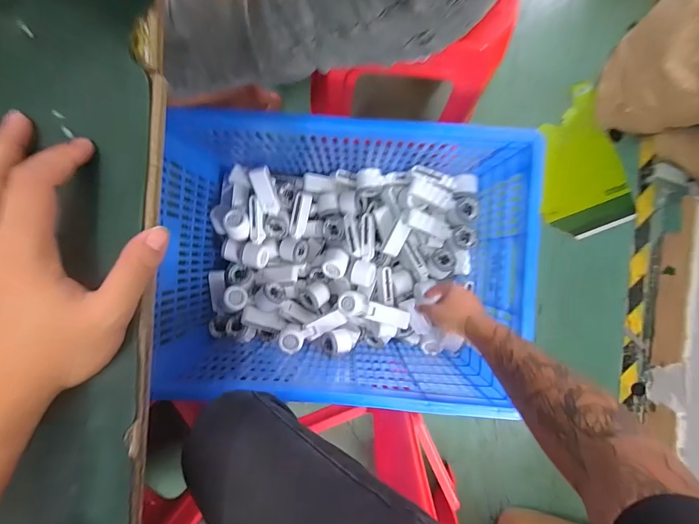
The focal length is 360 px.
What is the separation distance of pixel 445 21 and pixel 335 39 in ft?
0.44

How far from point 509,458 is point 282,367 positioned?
707mm

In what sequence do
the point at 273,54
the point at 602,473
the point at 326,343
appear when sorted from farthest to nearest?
the point at 326,343, the point at 273,54, the point at 602,473

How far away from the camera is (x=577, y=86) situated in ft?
3.11

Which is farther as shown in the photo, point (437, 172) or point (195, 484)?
point (437, 172)

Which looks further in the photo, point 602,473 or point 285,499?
point 285,499

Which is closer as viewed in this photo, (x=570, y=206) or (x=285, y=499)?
(x=285, y=499)

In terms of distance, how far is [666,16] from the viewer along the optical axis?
2.501 feet

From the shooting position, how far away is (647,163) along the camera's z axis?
3.178 ft

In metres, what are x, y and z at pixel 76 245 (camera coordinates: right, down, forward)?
(-0.180, -0.011, 0.238)

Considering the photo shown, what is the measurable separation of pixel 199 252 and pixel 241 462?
55.4cm

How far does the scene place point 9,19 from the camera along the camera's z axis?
0.25 m

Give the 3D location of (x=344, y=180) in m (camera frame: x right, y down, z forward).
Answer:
(-0.012, -0.192, 0.838)

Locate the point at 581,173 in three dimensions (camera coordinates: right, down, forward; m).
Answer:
(0.592, -0.227, 0.901)

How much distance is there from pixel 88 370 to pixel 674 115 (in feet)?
3.60

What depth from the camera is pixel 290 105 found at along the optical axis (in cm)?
88.8

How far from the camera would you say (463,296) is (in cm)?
56.2

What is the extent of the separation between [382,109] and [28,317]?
36.83 inches

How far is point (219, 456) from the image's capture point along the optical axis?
0.40 m

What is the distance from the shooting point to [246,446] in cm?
40.4

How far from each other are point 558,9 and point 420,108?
1.446 ft

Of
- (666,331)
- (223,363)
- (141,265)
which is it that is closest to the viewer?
(141,265)

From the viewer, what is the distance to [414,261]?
2.728 feet
